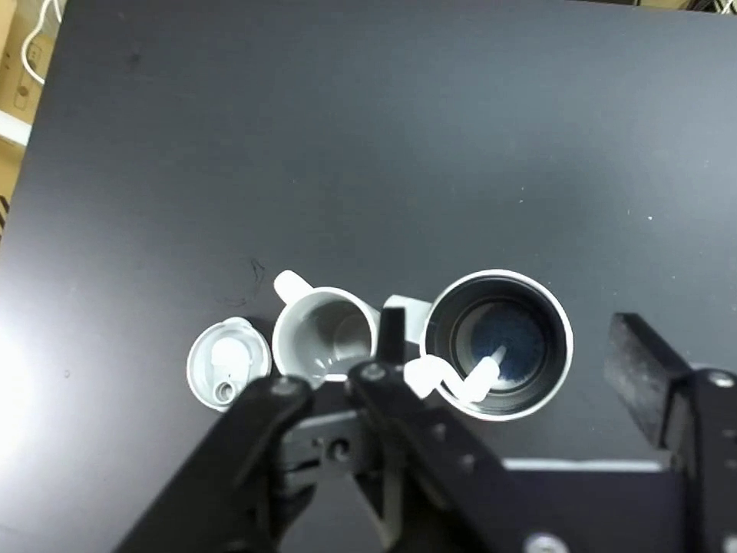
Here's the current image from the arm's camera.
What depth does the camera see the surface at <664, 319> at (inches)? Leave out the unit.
19.9

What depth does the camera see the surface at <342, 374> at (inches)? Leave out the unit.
21.3

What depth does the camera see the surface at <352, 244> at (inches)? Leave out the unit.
23.0

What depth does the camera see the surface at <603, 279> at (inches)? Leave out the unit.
20.6

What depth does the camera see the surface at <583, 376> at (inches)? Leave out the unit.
20.3

